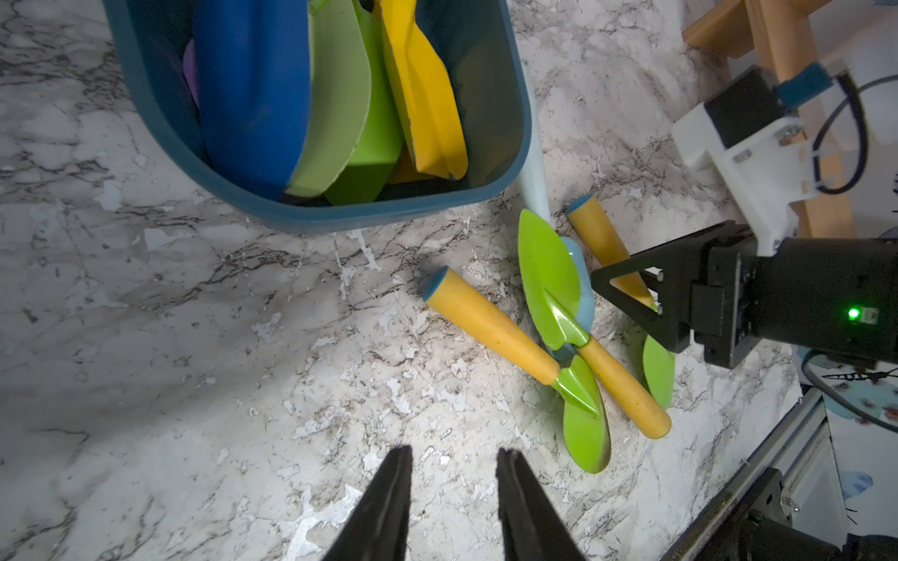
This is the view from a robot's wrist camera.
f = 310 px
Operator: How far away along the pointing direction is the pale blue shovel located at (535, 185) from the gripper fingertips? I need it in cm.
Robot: 18.3
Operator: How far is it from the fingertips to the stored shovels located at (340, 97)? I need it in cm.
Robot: 14.5
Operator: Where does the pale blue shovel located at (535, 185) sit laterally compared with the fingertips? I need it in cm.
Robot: 6.3 right
